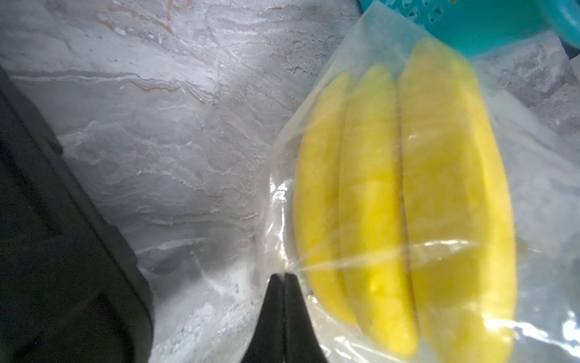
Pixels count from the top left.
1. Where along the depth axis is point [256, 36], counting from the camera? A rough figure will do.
Depth: 0.15 m.
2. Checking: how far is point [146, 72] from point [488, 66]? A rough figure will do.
0.36 m
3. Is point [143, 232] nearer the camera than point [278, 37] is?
yes
